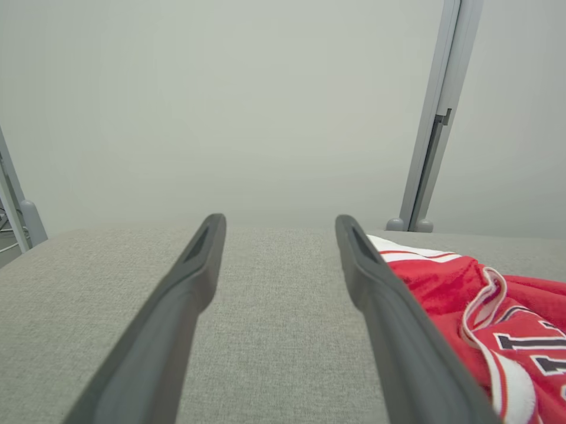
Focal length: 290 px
Operator: Next: depth of point (348, 171) minus depth of point (356, 331).
Robot: ~40.3 cm.
Operator: Tell me the distance from the viewpoint to point (385, 30).
Robot: ~51.6 cm.
Operator: what depth is point (387, 225) at
Robot: ~70.0 cm.
Operator: Please verify whether the lens is less than 40 cm from point (151, 185). Yes or no?
Robot: No.
Operator: In this image, is point (67, 76) over 30 cm away from the camera? Yes or no?
Robot: Yes.
